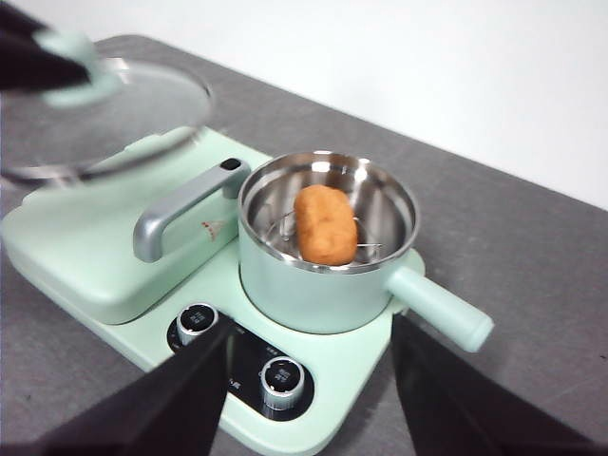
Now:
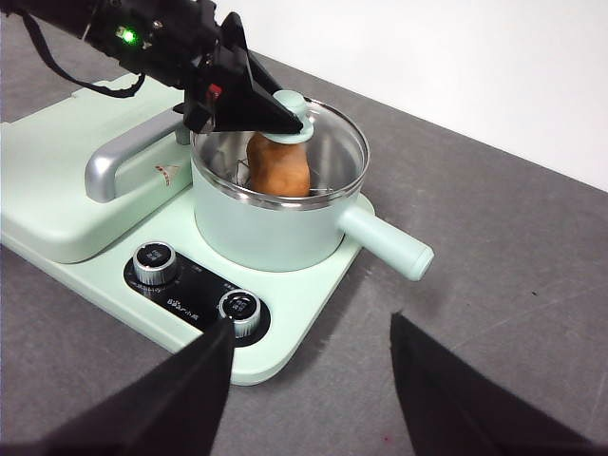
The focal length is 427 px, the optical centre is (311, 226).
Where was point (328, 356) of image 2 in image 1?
[376, 428]
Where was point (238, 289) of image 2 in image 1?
[282, 355]
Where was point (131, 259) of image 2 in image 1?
[174, 321]
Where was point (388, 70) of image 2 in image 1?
[434, 112]
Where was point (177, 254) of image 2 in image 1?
[220, 314]
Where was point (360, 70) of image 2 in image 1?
[405, 112]
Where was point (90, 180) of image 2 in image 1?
[138, 241]
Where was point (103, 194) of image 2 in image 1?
[150, 254]
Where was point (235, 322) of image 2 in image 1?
[276, 395]
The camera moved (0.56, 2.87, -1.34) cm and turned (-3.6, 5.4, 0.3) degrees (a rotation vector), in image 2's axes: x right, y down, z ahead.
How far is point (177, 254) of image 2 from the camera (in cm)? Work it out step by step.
Same point in image 1: (220, 314)
Lens distortion: small
Corrected for the turn = (220, 314) rotated by (3.6, -5.4, -0.3) degrees = (179, 289)
Disparity in y = 289 - 254 = 35 px
Pixels from centre = 289 - 226 = 63 px
Depth = (focal length * move down - pixels from centre * move ahead) / disparity = (427 * 2.87 - 63 * (-1.34)) / 35 = (1225.49 - (-84.42)) / 35 = 1309.91 / 35 = 37.4 cm
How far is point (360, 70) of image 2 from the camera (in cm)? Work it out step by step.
Same point in image 1: (405, 112)
Lens distortion: small
Corrected for the turn = (405, 112) rotated by (3.6, -5.4, -0.3) degrees = (364, 84)
Disparity in y = 84 - 70 = 14 px
Pixels from centre = 84 - 226 = -142 px
Depth = (focal length * move down - pixels from centre * move ahead) / disparity = (427 * 2.87 - (-142) * (-1.34)) / 14 = (1225.49 - 190.28) / 14 = 1035.21 / 14 = 73.9 cm
